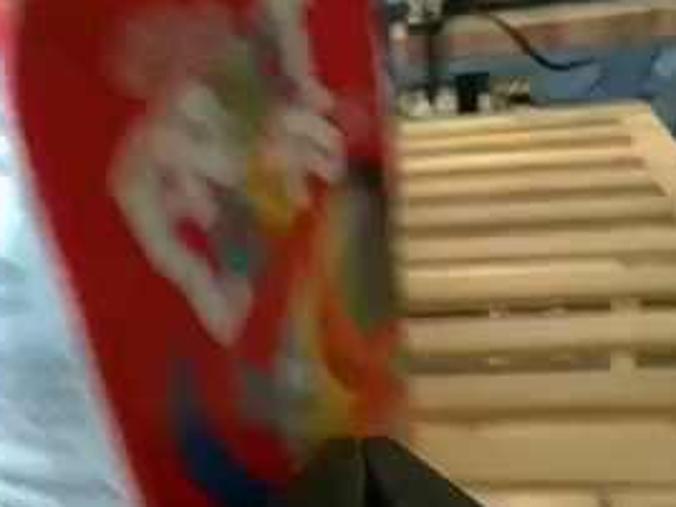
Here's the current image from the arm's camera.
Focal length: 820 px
The distance from the camera to the spot at 616,31 exceeds that to the spot at 76,505 by 51 inches.
A string stretched from the spot at 61,177 to the spot at 616,31 would measure 56 inches.
A string stretched from the spot at 59,341 to the spot at 61,97 would measure 1 inch.
